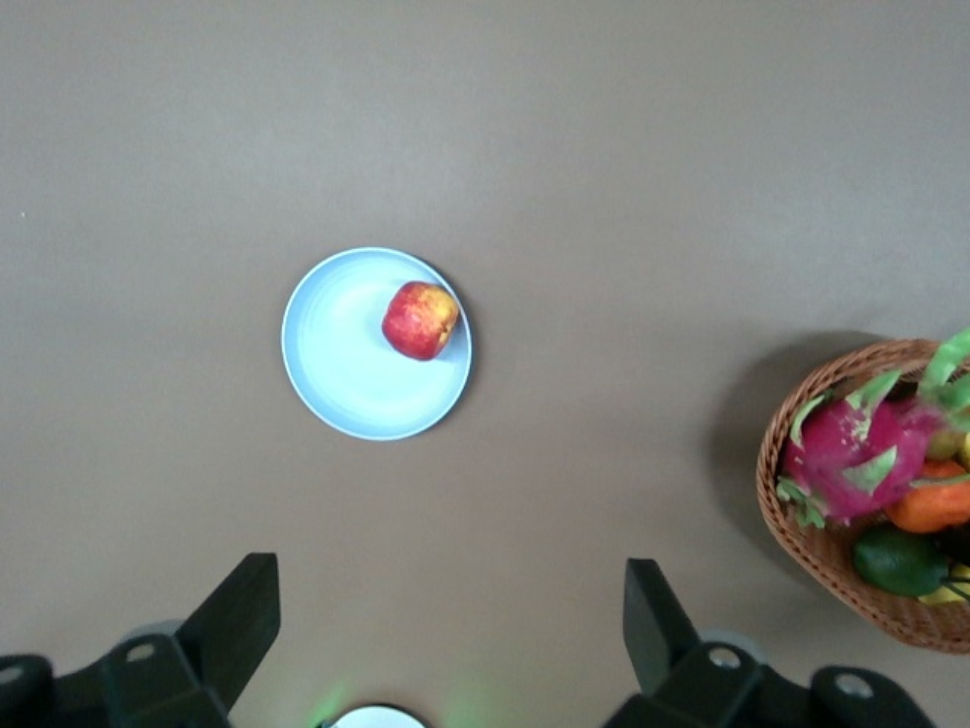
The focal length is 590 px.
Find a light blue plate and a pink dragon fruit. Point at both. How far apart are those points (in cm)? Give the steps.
Light blue plate: pixel (341, 389), depth ≈ 62.8 cm
Pink dragon fruit: pixel (858, 446), depth ≈ 47.0 cm
Gap across the image ≈ 45.7 cm
Depth gap = 62.8 - 47.0 = 15.8 cm
Straight-line distance = sqrt(gap across the image^2 + depth gap^2) = sqrt(45.7^2 + 15.8^2) = 48.4 cm
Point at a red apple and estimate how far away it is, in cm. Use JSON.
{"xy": [422, 320], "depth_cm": 53.4}
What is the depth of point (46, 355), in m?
0.665
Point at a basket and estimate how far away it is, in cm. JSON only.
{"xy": [802, 533], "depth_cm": 55.8}
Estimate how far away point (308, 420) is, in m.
0.648
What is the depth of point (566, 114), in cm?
55.5
